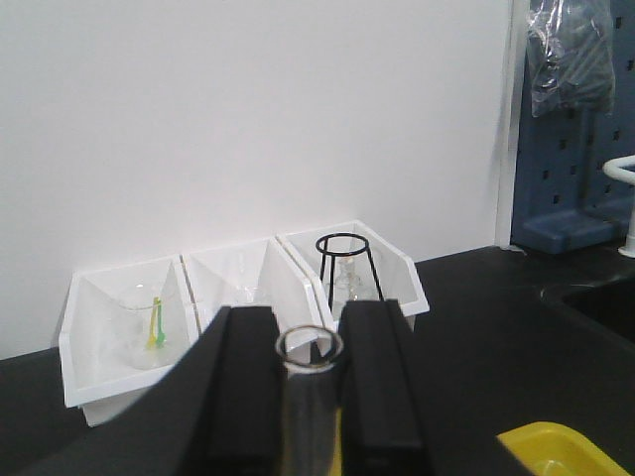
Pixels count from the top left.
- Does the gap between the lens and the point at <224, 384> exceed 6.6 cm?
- yes
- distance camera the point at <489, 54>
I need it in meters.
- 0.878 m
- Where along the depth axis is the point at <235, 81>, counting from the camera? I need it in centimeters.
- 73.6 cm
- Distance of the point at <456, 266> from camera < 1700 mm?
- yes
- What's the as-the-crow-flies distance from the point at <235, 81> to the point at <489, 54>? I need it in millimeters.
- 464 mm
